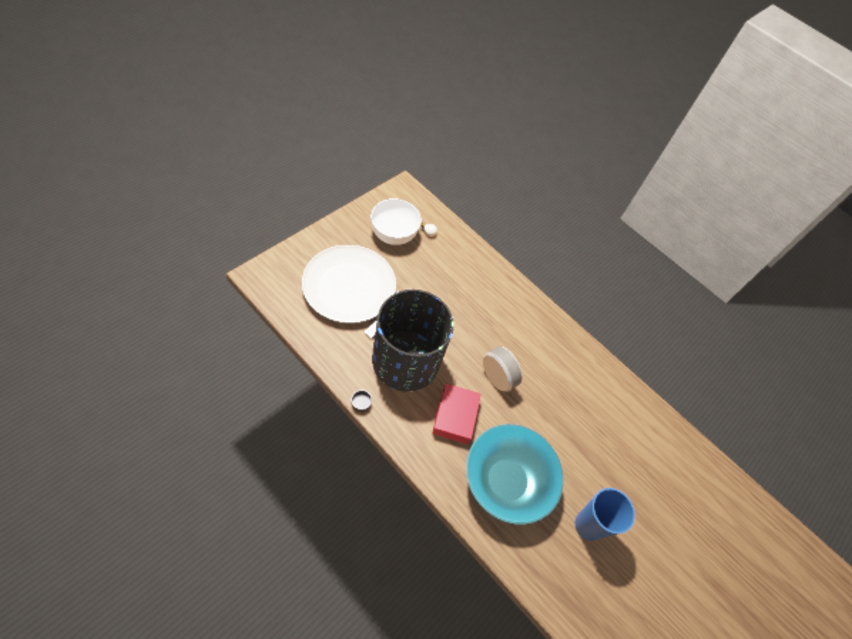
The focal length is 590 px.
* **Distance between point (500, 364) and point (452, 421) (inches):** 5.5
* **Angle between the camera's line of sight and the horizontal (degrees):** 58
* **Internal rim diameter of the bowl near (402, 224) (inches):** 4.2
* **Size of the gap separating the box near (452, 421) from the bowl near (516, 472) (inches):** 0.6
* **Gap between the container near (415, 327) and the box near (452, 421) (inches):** 1.0
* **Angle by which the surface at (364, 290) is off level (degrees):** 0
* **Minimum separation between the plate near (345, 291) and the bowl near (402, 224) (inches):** 1.3
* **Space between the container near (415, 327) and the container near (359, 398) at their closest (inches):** 1.6
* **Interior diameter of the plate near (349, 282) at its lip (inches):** 7.4
